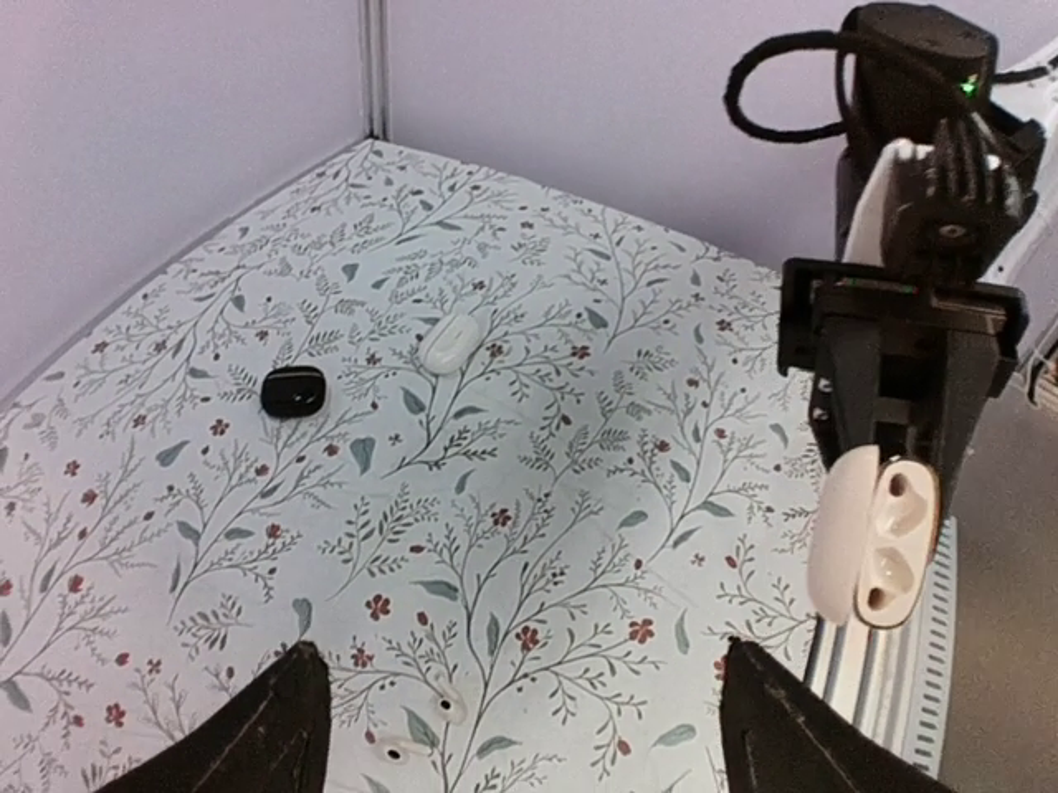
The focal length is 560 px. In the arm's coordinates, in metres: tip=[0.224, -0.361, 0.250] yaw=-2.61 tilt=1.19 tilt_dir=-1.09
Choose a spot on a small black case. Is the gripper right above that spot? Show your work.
Small black case: at (291, 389)
Spot straight below the gripper: (478, 768)
Error right in the image: about -0.158 m
Error up in the image: about 0.256 m
Image right, in the arm's axes = (cos(yaw), sin(yaw)) = (cos(-2.61), sin(-2.61)) = (-0.862, -0.507)
Image up, in the arm's axes = (-sin(yaw), cos(yaw)) = (0.507, -0.862)
Move = error right * image right + error up * image up = -0.158 * (-0.862, -0.507) + 0.256 * (0.507, -0.862) = (0.266, -0.141) m
New position = tip + move = (0.224, -0.361) + (0.266, -0.141) = (0.490, -0.502) m
Distance to move = sqrt(0.266^2 + (-0.141)^2) = 0.301 m
Lined up (within 0.02 m)? 0.301 >= 0.02, so no
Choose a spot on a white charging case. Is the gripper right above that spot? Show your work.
White charging case: at (880, 511)
Spot straight below the gripper: (478, 768)
Error right in the image: about 0.109 m
Error up in the image: about 0.045 m
Image right, in the arm's axes = (cos(yaw), sin(yaw)) = (cos(-2.61), sin(-2.61)) = (-0.862, -0.507)
Image up, in the arm's axes = (-sin(yaw), cos(yaw)) = (0.507, -0.862)
Move = error right * image right + error up * image up = 0.109 * (-0.862, -0.507) + 0.045 * (0.507, -0.862) = (-0.071, -0.094) m
New position = tip + move = (0.224, -0.361) + (-0.071, -0.094) = (0.153, -0.455) m
Distance to move = sqrt((-0.071)^2 + (-0.094)^2) = 0.118 m
Lined up (within 0.02 m)? 0.118 >= 0.02, so no
